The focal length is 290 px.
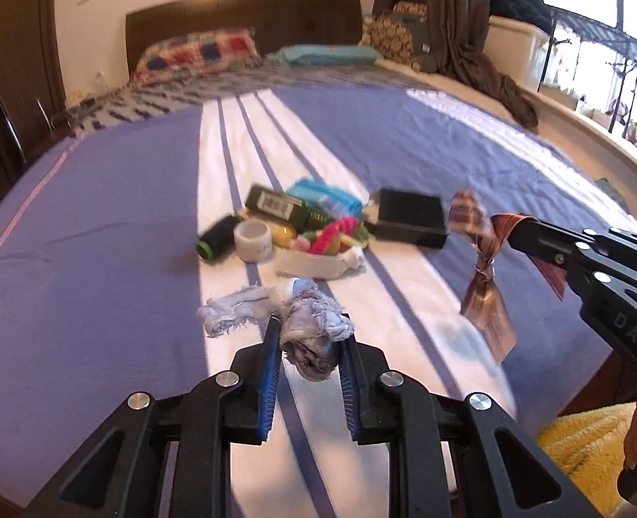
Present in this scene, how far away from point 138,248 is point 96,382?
15.2 centimetres

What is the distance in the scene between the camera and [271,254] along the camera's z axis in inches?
10.55

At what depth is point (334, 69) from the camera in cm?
113.6

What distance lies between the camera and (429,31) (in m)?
1.15

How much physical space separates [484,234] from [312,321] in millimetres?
97

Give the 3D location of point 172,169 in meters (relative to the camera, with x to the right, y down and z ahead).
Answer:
(-0.226, -0.138, 0.398)

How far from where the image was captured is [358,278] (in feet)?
0.80

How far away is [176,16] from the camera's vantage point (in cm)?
110.3

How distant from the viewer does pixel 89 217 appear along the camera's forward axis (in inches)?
12.13

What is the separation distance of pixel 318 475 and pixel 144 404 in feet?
0.41

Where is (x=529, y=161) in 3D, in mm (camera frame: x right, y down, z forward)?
(469, -210, 497)

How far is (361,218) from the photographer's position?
0.918 ft

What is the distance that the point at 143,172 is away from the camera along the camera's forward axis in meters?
0.39

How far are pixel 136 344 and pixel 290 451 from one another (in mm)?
141

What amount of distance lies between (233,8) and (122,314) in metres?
1.83

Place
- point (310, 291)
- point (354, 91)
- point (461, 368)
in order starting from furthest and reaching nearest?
point (354, 91) → point (461, 368) → point (310, 291)

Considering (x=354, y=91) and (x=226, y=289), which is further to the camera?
(x=354, y=91)

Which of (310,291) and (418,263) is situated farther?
(418,263)

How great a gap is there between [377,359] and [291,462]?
0.10 m

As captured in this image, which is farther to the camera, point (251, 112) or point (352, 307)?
point (251, 112)

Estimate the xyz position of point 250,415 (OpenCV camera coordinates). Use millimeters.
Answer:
(-17, 41, 67)

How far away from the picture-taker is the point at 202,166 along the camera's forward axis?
40.1 centimetres

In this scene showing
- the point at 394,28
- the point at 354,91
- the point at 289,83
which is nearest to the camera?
the point at 354,91
